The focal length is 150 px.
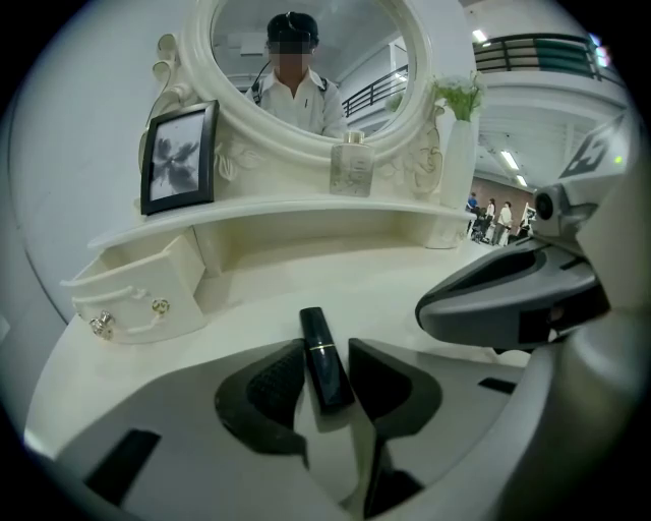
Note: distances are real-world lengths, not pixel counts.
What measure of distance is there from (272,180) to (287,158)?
4.6cm

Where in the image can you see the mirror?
[304,61]

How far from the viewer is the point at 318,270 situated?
0.215 m

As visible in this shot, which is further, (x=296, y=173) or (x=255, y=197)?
(x=296, y=173)

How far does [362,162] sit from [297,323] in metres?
0.221

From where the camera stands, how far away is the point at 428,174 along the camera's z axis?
0.316m

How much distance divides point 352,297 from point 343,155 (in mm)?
191

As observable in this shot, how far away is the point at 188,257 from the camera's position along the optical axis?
13.0cm

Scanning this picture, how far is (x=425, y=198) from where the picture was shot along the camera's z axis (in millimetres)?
361

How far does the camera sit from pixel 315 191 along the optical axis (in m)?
0.268

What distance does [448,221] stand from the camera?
269 mm

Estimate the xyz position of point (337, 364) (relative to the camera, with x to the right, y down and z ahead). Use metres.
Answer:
(0.009, 0.072, 0.095)

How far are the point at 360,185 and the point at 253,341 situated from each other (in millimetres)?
234

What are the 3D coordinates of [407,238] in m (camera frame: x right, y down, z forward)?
(0.200, -0.057, 0.342)

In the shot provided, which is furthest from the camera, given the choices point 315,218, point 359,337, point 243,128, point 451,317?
point 315,218

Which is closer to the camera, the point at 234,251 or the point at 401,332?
the point at 401,332

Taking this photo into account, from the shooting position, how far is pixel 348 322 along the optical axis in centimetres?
14.0

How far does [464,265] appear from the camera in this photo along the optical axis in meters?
0.256
